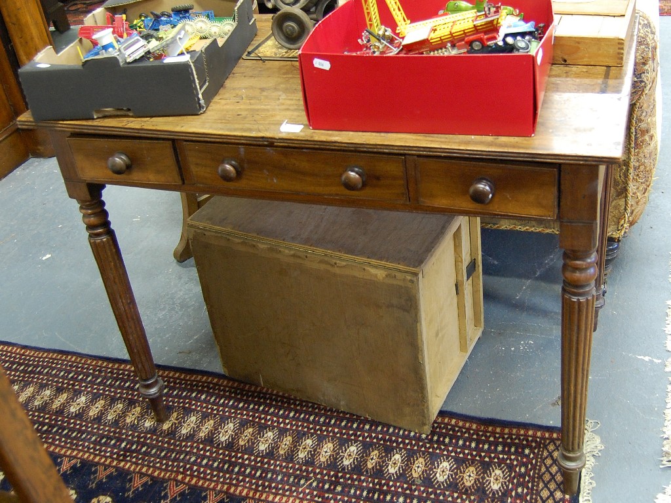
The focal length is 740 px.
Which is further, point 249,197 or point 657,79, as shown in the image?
point 657,79

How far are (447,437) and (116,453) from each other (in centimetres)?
84

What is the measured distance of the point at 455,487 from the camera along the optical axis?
1.67 metres

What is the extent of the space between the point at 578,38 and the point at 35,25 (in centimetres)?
258

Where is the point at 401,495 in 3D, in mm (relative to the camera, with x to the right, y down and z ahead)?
(149, 551, 1677)

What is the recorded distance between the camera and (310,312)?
5.90ft

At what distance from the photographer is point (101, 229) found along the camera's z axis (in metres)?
1.68

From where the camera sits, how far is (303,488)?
1725 mm

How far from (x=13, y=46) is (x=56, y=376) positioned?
175 cm

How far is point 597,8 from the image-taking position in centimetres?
152

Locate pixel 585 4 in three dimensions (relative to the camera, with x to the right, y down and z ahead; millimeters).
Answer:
(521, -516, 1548)

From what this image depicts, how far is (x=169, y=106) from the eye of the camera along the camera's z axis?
1.46 metres

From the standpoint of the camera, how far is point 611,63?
1.40 m

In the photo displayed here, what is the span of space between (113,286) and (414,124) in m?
0.86

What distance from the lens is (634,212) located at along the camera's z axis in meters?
2.13

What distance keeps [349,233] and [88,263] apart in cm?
127

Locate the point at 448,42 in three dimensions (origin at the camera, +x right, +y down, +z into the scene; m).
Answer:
(0.21, -0.38, 1.36)

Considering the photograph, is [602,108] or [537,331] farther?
[537,331]

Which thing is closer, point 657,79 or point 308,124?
point 308,124

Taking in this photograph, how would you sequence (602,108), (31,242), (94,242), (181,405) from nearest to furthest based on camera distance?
1. (602,108)
2. (94,242)
3. (181,405)
4. (31,242)

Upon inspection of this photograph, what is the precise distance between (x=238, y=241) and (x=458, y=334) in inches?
25.0

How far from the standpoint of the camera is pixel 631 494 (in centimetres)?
161

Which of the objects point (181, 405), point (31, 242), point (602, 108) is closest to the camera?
point (602, 108)
